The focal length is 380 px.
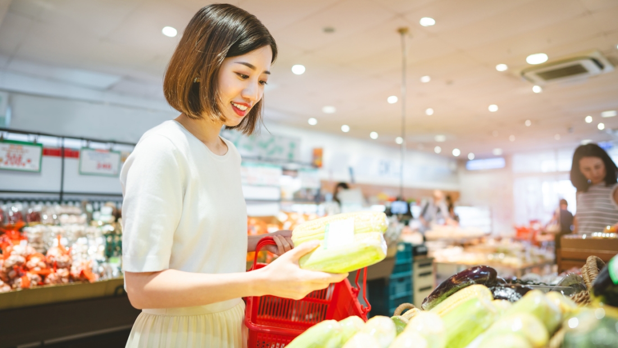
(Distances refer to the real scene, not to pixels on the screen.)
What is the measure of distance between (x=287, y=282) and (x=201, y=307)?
418 mm

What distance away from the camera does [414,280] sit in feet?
14.6

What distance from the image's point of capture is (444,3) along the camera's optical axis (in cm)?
332

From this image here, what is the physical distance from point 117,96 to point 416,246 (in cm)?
499

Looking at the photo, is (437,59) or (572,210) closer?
(572,210)

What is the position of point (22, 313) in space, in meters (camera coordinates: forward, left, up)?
(2.26, 1.72, -0.84)

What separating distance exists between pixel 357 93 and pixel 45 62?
4.27 meters

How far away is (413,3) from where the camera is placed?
333 centimetres

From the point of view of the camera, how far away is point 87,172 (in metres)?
5.20

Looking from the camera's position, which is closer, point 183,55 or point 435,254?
point 183,55

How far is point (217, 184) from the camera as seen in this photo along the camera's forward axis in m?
1.16

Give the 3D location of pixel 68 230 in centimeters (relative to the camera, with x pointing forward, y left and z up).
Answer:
(317, 202, -48)

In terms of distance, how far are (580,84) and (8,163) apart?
789cm

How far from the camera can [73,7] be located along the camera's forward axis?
341 centimetres

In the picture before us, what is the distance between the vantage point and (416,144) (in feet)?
35.9

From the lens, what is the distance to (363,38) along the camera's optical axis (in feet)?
13.3

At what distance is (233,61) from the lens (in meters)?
1.12

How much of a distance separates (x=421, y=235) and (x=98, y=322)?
4.83 meters

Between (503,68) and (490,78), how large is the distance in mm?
400

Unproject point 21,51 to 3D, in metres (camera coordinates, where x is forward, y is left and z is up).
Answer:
(4.43, 3.38, 1.44)

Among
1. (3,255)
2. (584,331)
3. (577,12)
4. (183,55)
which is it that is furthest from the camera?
(577,12)

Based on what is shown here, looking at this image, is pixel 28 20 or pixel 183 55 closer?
pixel 183 55

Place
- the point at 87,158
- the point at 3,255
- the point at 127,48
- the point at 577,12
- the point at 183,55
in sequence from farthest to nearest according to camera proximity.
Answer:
the point at 87,158 → the point at 127,48 → the point at 577,12 → the point at 3,255 → the point at 183,55
